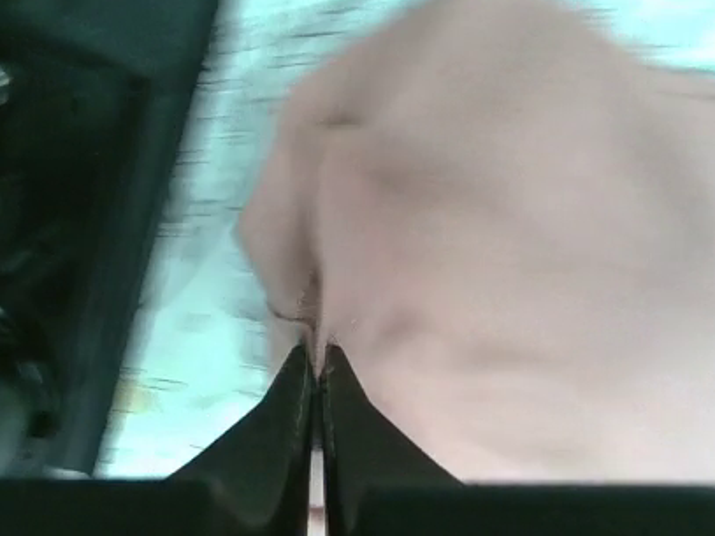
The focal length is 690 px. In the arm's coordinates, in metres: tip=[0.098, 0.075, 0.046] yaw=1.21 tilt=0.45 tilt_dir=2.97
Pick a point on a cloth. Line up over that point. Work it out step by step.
Cloth: at (587, 262)
Spot straight below the gripper: (329, 298)
Error right in the picture ≈ 0.063 m
Error up in the picture ≈ 0.012 m
Picture right, in the arm's axes = (cos(yaw), sin(yaw)) = (cos(1.21), sin(1.21)) = (0.353, 0.936)
Picture up, in the arm's axes = (-sin(yaw), cos(yaw)) = (-0.936, 0.353)
Move = error right * picture right + error up * picture up = 0.063 * (0.353, 0.936) + 0.012 * (-0.936, 0.353) = (0.011, 0.063) m
Goal = tip + move = (0.098, 0.075) + (0.011, 0.063) = (0.109, 0.138) m
Length of the move = sqrt(0.011^2 + 0.063^2) = 0.064 m
Lined up to begin with (within 0.02 m)? 0.064 >= 0.02, so no
